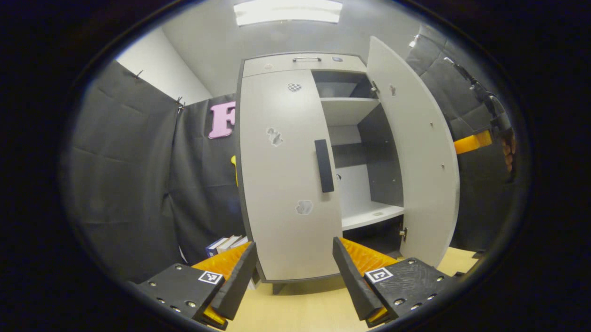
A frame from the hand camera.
Point column 401, row 146 or the shelves at pixel column 349, row 109: which one is nearer the camera?
a. point column 401, row 146
b. the shelves at pixel column 349, row 109

a

In terms of distance to the camera, which is greater: point column 348, row 193 or point column 293, row 230?
a. point column 348, row 193
b. point column 293, row 230

a

i need the depth for the books at pixel column 223, row 245
a. 28 inches
b. 41 inches
c. 19 inches
d. 61 inches

c

What depth would a depth sensor at the camera report for point column 362, row 86?
a. 21 inches
b. 32 inches
c. 49 inches

a

I'd like the distance from the camera to point column 251, row 171.
a. 8 inches
b. 16 inches
c. 33 inches
d. 67 inches

b

Which one's further back, point column 299, row 75 or point column 358, row 143?
a. point column 358, row 143
b. point column 299, row 75

a

